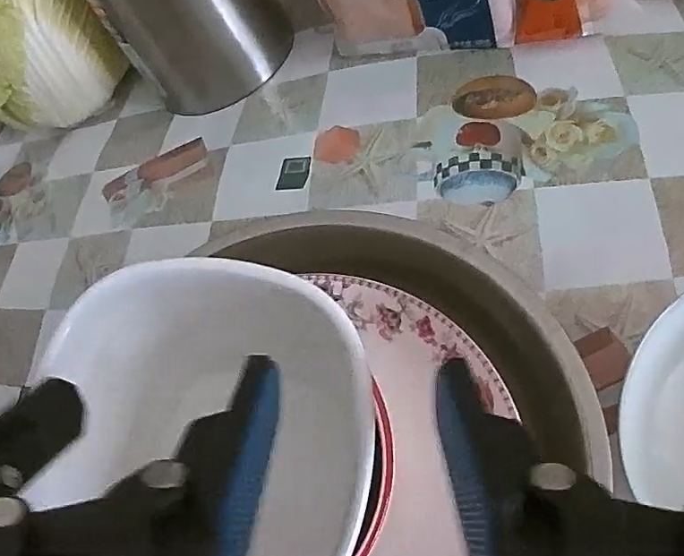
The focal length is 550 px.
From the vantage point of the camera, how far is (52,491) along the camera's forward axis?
0.497 feet

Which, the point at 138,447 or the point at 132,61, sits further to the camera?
the point at 132,61

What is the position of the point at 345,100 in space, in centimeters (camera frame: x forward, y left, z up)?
(36.3, -0.2, 12.1)

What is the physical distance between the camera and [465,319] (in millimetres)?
211

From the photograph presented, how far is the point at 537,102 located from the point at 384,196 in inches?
4.47

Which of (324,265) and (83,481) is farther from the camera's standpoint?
(324,265)

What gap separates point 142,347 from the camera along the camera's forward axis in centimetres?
17.6

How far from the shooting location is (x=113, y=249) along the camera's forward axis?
14.52 inches

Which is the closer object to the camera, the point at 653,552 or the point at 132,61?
the point at 653,552

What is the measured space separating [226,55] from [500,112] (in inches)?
7.91

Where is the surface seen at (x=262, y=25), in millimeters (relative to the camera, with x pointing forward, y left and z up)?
(380, 61, 189)

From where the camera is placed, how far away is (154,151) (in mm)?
406

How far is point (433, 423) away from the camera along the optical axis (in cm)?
21.5

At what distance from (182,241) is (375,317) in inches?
6.85

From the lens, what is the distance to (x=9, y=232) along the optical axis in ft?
1.390

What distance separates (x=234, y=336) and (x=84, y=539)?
0.105 m

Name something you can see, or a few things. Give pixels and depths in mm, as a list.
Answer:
- white dish (140, 372): 178 mm
- wide metal basin (530, 339): 196 mm

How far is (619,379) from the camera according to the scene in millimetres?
228
